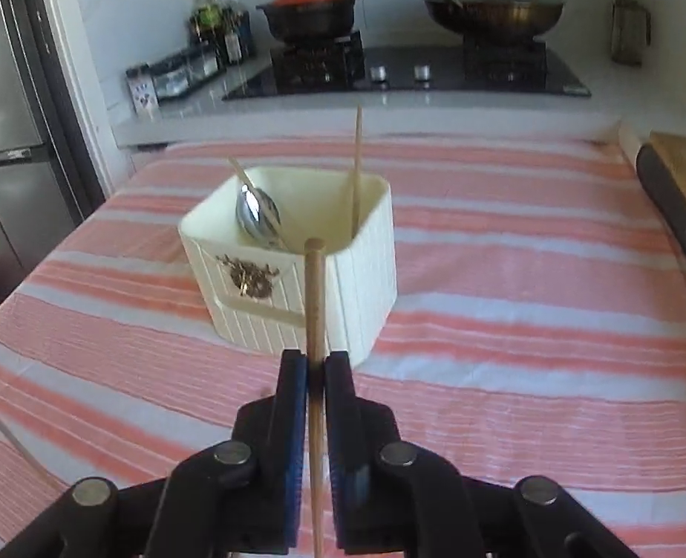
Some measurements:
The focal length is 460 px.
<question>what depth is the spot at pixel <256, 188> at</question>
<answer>Estimated at 0.446m.</answer>
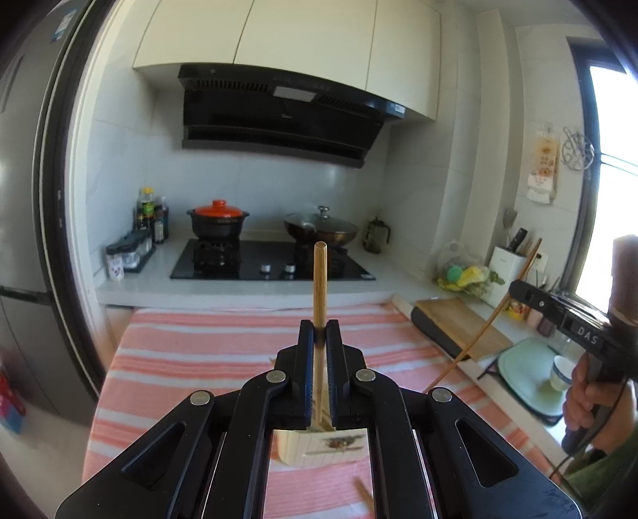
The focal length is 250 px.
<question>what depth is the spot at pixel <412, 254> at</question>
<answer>Estimated at 1.106m.</answer>
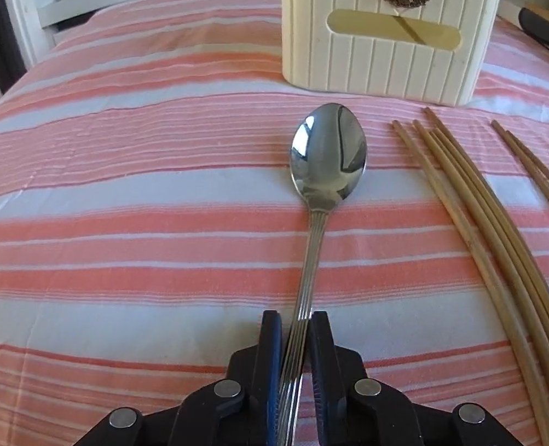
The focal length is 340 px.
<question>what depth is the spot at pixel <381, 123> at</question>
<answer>Estimated at 0.209m.</answer>
